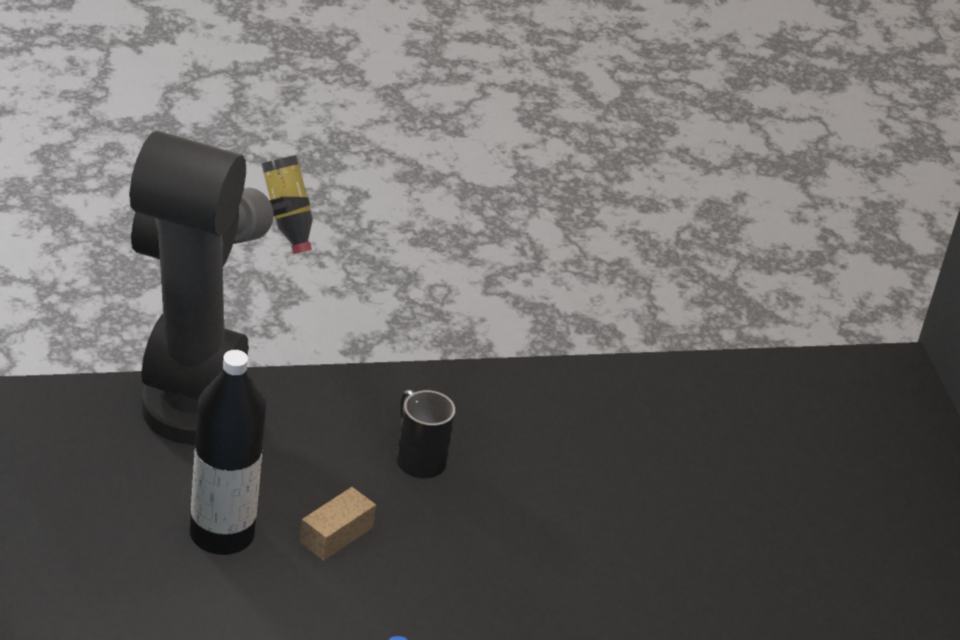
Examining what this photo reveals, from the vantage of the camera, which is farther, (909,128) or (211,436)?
(909,128)

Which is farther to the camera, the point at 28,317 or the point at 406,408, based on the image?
the point at 28,317

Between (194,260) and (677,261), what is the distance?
226.0 cm

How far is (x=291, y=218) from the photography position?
3589 millimetres

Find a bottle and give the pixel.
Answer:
[227, 459]

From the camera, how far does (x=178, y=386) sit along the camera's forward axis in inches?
130.22

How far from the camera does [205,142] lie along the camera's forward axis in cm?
535.3

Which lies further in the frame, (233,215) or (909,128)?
(909,128)

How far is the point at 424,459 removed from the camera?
3.335 meters

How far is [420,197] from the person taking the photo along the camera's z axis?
5.294 meters

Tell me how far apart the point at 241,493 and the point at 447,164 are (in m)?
2.356

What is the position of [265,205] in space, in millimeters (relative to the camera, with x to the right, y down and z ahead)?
(-311, -166, 3461)

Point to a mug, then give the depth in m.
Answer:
[425, 433], 3.305 m

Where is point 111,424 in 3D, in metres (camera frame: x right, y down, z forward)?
(-0.519, 0.147, 3.365)

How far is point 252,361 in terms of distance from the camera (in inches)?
188.98

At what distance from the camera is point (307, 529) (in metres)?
3.205

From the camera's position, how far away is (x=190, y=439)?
131.54 inches

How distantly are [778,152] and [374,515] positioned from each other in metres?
2.582

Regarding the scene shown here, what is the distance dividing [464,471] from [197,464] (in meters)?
0.434
